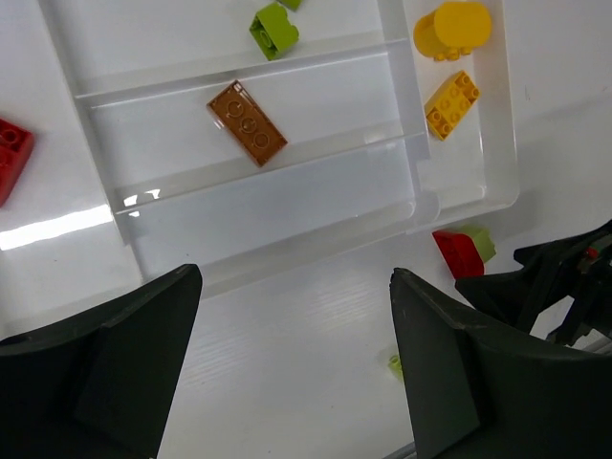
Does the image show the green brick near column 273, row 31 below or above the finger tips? above
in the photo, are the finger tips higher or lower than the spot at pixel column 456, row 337 higher
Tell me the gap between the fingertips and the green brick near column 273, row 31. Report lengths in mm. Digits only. 214
